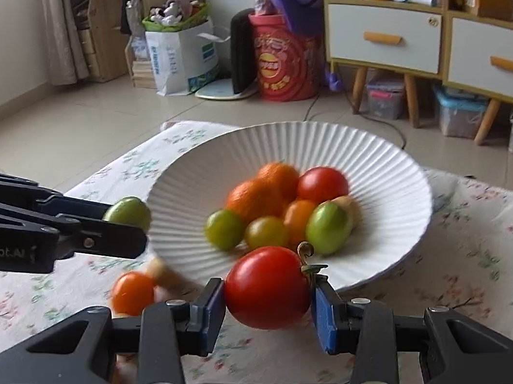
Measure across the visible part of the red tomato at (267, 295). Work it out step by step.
Actual size ≈ 3.3 cm
Opposite edges: (261, 247), (272, 330)
Size in pixels = √((272 − 261)² + (330 − 247)²) = 84 px
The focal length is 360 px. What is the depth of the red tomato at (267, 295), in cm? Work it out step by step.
Distance = focal length × actual size / size in pixels = 360 × 3.3 / 84 = 14.1 cm
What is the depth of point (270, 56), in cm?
126.5
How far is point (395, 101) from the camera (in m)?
1.103
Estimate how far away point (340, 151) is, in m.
0.315
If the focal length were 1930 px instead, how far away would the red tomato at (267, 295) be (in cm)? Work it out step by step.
Distance = focal length × actual size / size in pixels = 1930 × 3.3 / 84 = 75.8 cm
